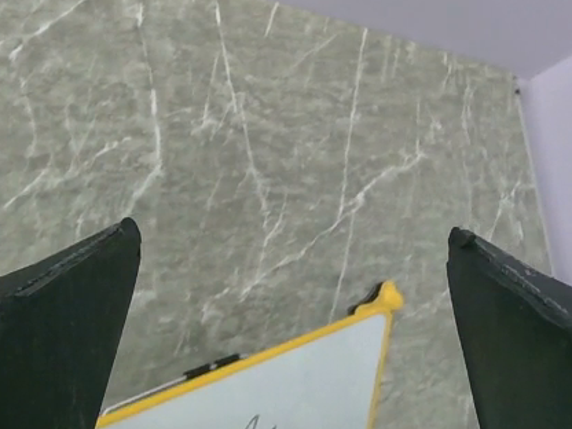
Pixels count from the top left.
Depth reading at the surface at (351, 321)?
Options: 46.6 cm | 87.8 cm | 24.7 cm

46.6 cm

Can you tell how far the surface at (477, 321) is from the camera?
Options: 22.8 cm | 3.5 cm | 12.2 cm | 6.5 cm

12.2 cm

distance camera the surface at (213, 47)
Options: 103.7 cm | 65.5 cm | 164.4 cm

65.5 cm

